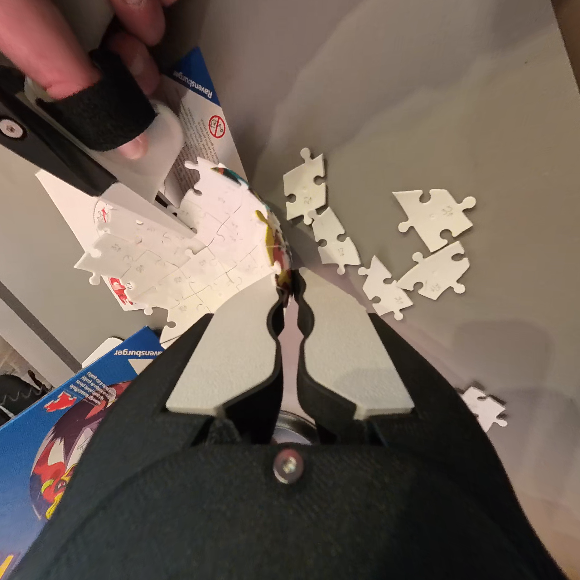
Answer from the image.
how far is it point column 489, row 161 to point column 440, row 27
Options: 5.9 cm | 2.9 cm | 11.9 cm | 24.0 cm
5.9 cm
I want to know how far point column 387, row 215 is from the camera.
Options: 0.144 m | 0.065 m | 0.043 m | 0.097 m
0.144 m
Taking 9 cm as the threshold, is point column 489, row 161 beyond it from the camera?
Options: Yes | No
Yes
